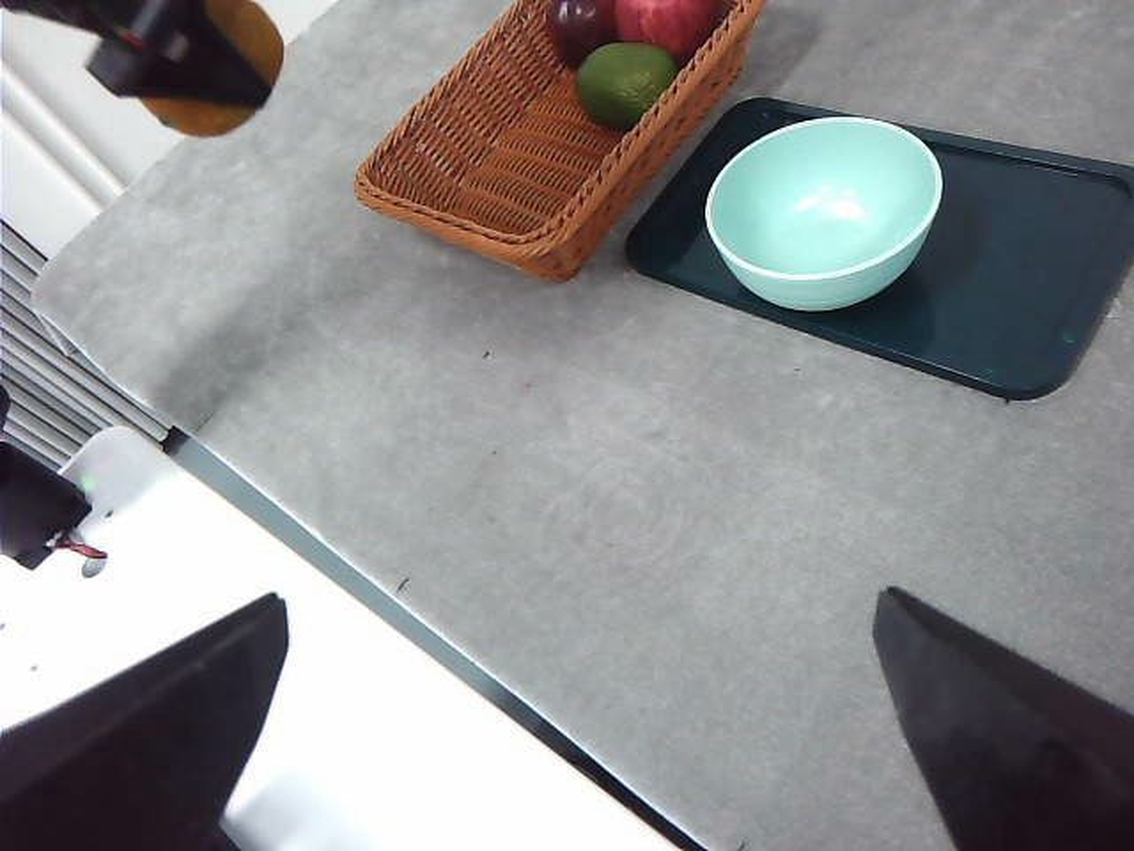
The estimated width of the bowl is twelve centimetres.
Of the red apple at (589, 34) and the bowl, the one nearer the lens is the bowl.
